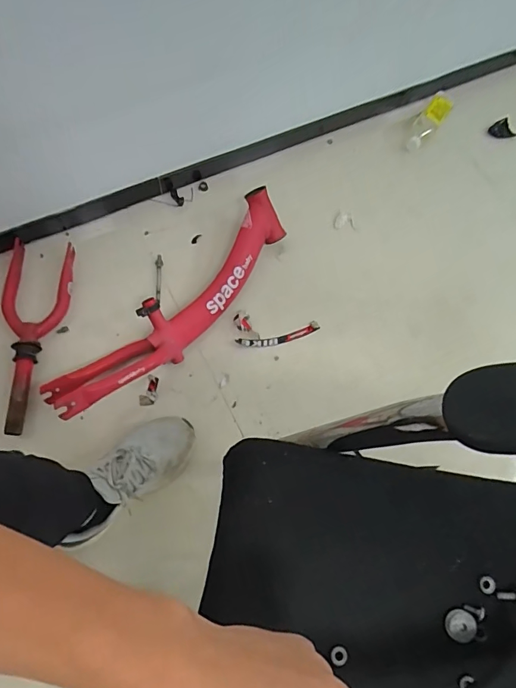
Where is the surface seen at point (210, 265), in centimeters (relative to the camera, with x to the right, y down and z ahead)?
(-9.8, -16.0, 91.3)

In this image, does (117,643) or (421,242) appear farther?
(421,242)

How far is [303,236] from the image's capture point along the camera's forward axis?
949 mm

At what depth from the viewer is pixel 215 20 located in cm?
52.7

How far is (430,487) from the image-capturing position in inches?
14.26

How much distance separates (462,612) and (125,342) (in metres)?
0.69

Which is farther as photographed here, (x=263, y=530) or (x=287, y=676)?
(x=263, y=530)

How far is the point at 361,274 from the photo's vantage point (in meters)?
0.94

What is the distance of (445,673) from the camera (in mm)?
312

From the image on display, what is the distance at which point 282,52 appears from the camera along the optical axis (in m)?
0.71

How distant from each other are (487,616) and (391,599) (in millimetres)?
74

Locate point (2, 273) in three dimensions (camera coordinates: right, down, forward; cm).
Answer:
(-49.4, -13.6, 85.9)

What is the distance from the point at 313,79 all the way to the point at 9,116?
1.715ft

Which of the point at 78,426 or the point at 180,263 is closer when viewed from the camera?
the point at 78,426

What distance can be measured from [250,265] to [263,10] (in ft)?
1.33

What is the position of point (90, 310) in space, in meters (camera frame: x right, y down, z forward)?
(-0.320, -0.064, 0.842)

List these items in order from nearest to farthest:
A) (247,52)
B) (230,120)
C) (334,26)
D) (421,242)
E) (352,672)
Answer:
(352,672) < (247,52) < (334,26) < (230,120) < (421,242)

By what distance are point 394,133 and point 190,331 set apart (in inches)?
27.62

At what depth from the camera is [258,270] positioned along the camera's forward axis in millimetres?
913

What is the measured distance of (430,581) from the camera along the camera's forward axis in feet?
1.09

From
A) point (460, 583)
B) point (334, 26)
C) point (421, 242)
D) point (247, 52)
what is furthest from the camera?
point (421, 242)

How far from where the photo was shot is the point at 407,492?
35.1cm

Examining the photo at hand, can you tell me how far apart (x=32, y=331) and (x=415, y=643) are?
0.77 m
